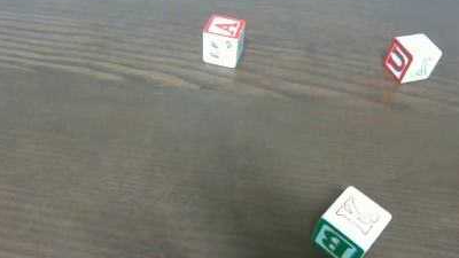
### the green-edged cube seen at 355,220, width
Report lengths in m.
0.028 m

### I need to know which of the green-edged cube seen at 355,220 and the white-and-red block seen at 413,55 is farther from the camera.
the white-and-red block

### Along whichever side is longest, how long is the green-edged cube seen at 355,220, in m?
0.040 m

